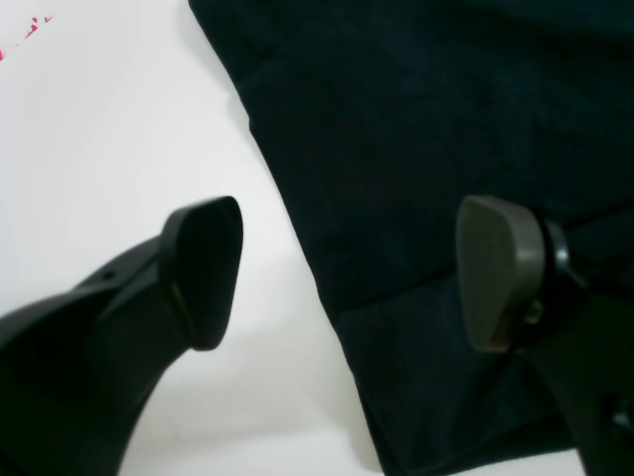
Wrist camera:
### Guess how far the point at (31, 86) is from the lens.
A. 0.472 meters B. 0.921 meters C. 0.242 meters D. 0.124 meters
C

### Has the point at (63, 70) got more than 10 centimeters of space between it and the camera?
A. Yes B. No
A

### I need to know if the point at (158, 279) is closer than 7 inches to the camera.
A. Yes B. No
A

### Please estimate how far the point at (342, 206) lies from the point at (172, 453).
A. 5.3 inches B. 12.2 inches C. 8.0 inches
C

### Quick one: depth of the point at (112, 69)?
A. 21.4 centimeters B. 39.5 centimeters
A

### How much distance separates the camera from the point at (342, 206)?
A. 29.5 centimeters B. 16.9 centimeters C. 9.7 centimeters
B

